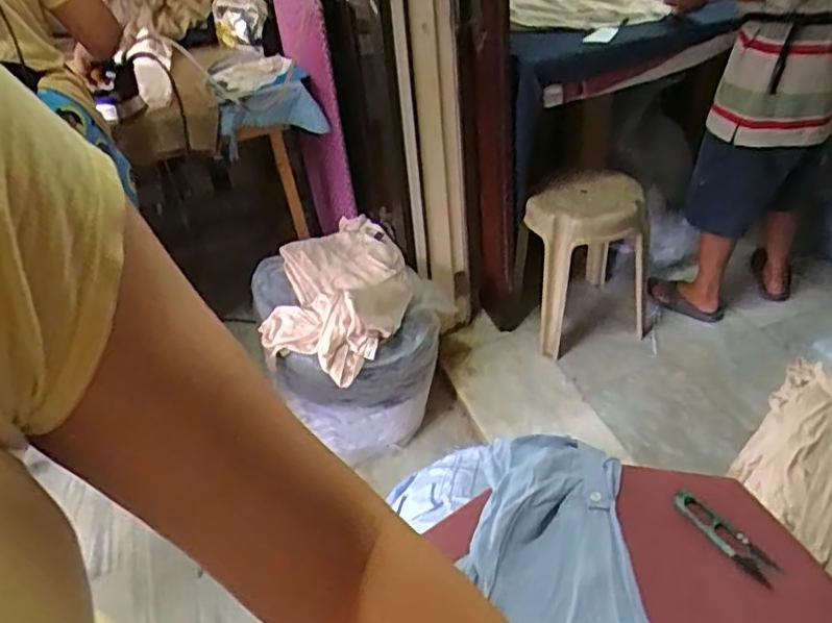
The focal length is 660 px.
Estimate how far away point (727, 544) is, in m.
0.56
